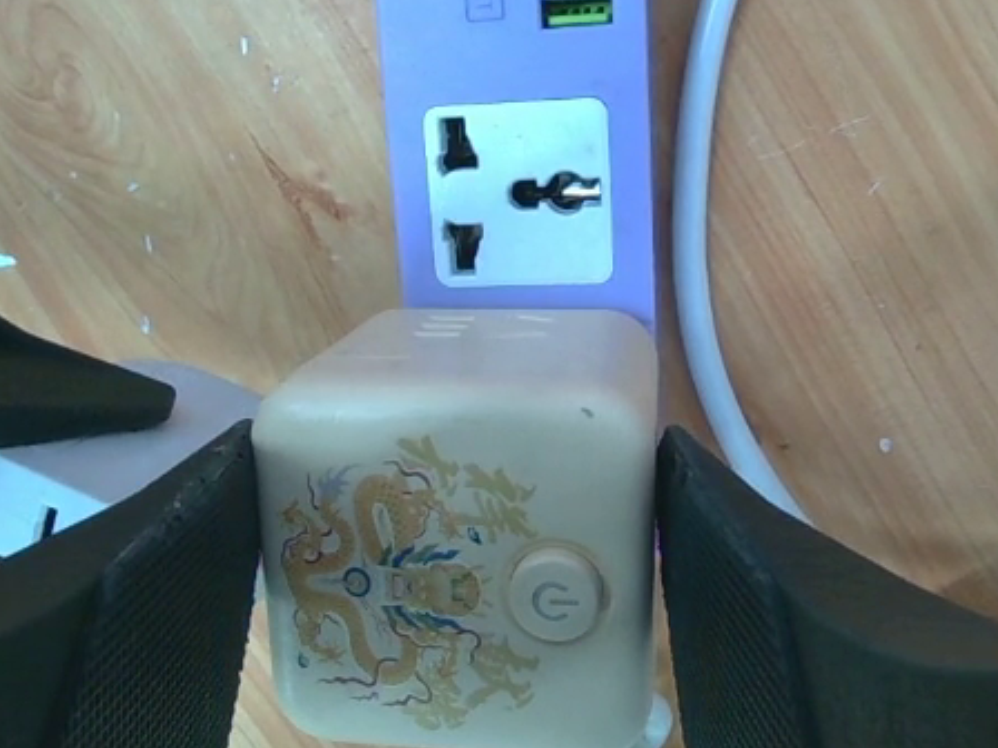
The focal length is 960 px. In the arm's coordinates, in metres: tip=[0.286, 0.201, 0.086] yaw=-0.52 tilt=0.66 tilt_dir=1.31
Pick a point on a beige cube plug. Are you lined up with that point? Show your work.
Beige cube plug: at (453, 437)
Where the gripper would land if lowered vertically: (463, 445)
Gap right in the picture ≈ 0.004 m
Gap up in the picture ≈ 0.009 m
Picture right, in the arm's axes = (cos(yaw), sin(yaw)) = (cos(-0.52), sin(-0.52)) = (0.868, -0.497)
Picture up, in the arm's axes = (-sin(yaw), cos(yaw)) = (0.497, 0.868)
Move = gap right · picture right + gap up · picture up = 0.004 · (0.868, -0.497) + 0.009 · (0.497, 0.868) = (0.008, 0.006) m
Target = tip + move = (0.286, 0.201) + (0.008, 0.006) = (0.294, 0.207) m
Length of the move = √(0.008² + 0.006²) = 0.010 m
Lined up (within 0.02 m)? 0.010 < 0.02, so yes
